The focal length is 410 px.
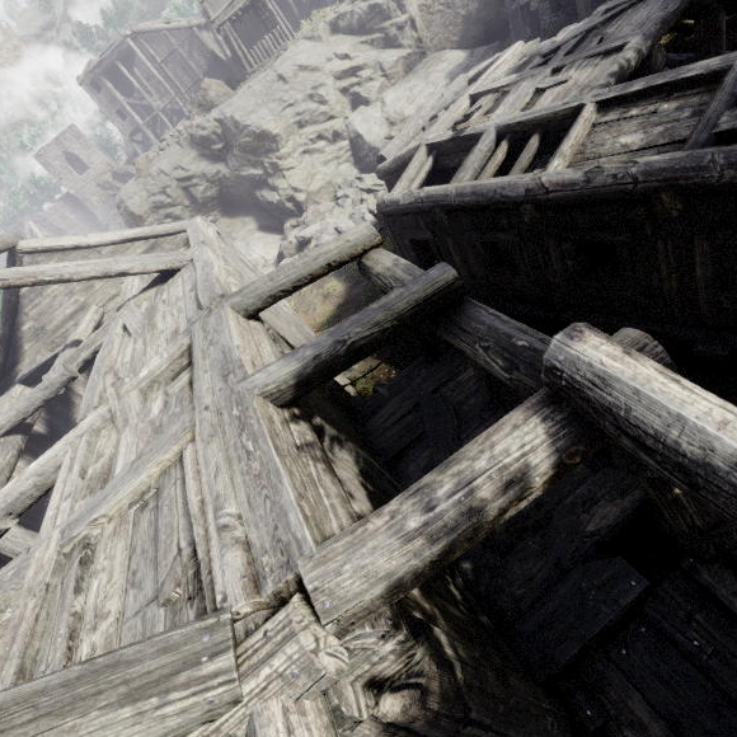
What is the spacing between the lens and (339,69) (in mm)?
19192

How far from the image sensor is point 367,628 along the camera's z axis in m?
2.22

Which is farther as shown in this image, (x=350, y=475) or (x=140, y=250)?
(x=140, y=250)

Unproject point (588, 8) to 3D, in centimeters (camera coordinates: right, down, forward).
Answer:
(790, -1292, 1464)

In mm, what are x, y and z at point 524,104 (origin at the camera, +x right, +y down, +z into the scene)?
(3500, -5936, 9178)

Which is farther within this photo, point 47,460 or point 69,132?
point 69,132

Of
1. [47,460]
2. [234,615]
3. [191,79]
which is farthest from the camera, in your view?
[191,79]

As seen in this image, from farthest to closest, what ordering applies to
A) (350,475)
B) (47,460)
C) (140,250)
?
(140,250) → (47,460) → (350,475)

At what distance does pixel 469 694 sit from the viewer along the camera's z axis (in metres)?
2.59

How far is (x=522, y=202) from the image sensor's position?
7.26 m

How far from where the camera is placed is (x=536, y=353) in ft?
10.7

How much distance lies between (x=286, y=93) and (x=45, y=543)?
21.2m

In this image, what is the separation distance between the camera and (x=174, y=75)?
130 feet

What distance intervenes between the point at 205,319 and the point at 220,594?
4032 millimetres

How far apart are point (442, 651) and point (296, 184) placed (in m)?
19.8

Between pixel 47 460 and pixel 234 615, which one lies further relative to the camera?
pixel 47 460

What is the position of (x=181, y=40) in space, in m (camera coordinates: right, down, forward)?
(-17.69, -30.97, 37.88)

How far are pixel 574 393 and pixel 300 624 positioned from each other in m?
1.80

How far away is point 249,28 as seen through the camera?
3110 centimetres

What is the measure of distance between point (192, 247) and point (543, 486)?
31.8 ft

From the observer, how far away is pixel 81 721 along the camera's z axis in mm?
1702

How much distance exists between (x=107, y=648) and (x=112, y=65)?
2005 inches

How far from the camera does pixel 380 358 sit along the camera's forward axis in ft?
38.7
